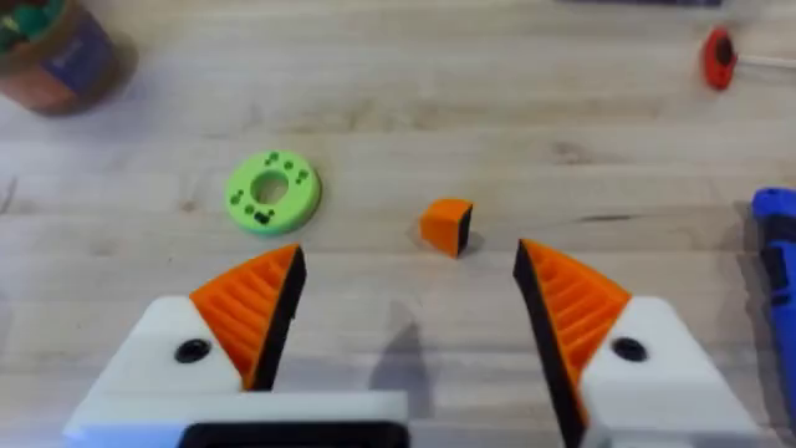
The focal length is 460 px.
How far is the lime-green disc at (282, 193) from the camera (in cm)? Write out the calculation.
Physical span ≈ 9.2 cm
Edge pixels: (226, 189), (320, 196)
Span in the image = sqrt((320 - 226)^2 + (196 - 189)^2) = 94 px
Depth = focal length * physical span / span in the image = 460 * 9.2 / 94 = 45.0 cm
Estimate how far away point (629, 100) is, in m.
0.474
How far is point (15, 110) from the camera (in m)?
0.525
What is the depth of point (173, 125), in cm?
50.2
